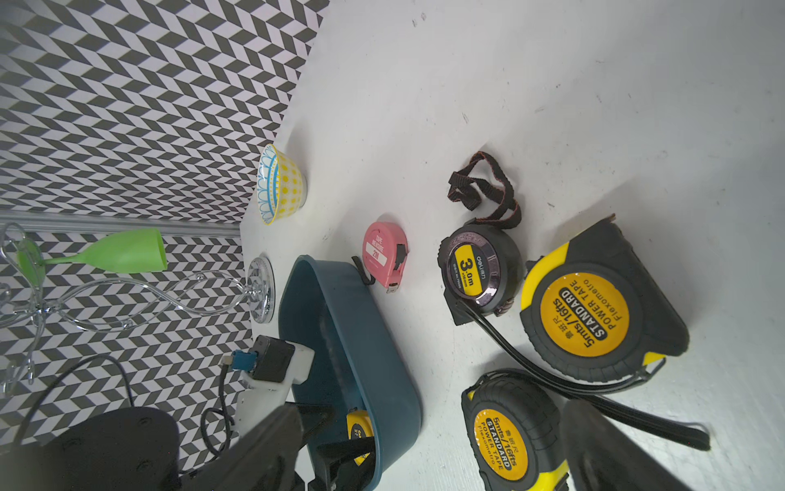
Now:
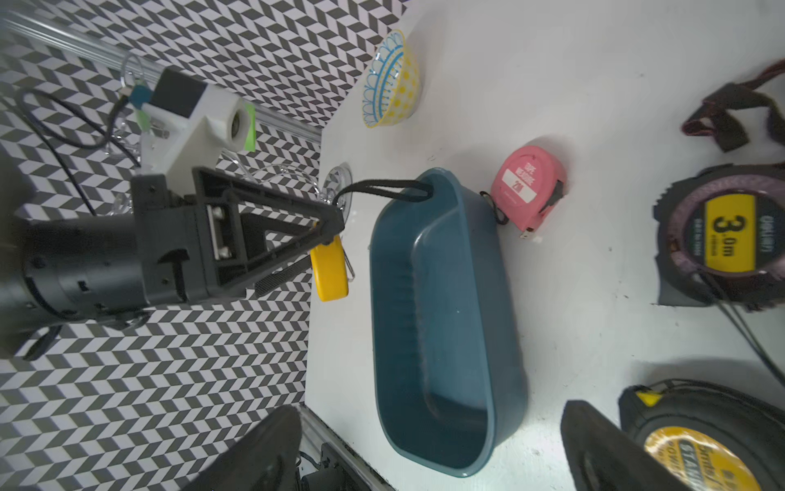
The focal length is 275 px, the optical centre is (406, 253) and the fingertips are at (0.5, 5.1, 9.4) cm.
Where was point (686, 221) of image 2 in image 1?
[449, 267]
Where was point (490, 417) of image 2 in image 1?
[376, 447]
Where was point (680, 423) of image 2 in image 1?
[483, 407]
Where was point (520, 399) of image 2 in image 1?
[416, 423]
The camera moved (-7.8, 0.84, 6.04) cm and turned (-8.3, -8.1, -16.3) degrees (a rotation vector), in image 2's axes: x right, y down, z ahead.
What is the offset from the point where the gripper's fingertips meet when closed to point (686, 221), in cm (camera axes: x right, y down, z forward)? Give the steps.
Match in image 1: (449, 267)
Lens distortion: small
With the camera's turn undone = (449, 267) rotated by (8.3, 8.1, 16.3) degrees = (489, 245)
Shift in x = 489 - 686 = -197 px
Pixels from centre = 489 - 406 = 83 px
Depth = (focal length * move right - pixels from centre * move ahead) / shift = (275 * (-7.8) - 83 * 6.04) / (-197) = (-2145 - 501.32) / (-197) = -2646.32 / (-197) = 13.4 cm
Right of the camera = (x - centre x) * depth / focal length = (686 - 406) * 13.4 / 275 = 13.6 cm
Down from the camera = (y - centre y) * depth / focal length = (221 - 253) * 13.4 / 275 = -1.6 cm
From the fingertips = (right, down, depth) - fingertips = (13.6, -1.6, 13.4) - (0.5, 5.1, 9.4) = (13.1, -6.7, 4.0) cm
Would closing now pinch that exact spot? no
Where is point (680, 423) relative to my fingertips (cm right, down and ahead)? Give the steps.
Match in image 1: (483, 407)
Lens distortion: small
With the camera's turn undone = (483, 407) rotated by (8.3, 8.1, 16.3) degrees = (479, 383)
Shift in x = 479 - 680 = -201 px
Pixels from centre = 479 - 406 = 73 px
Depth = (focal length * move right - pixels from centre * move ahead) / shift = (275 * (-7.8) - 73 * 6.04) / (-201) = (-2145 - 440.92) / (-201) = -2585.92 / (-201) = 12.9 cm
Right of the camera ≈ 12.9 cm
Down from the camera ≈ 7.5 cm
From the fingertips = (right, down, depth) - fingertips = (12.9, 7.5, 12.9) - (0.5, 5.1, 9.4) = (12.4, 2.4, 3.5) cm
Would closing now pinch that exact spot? no
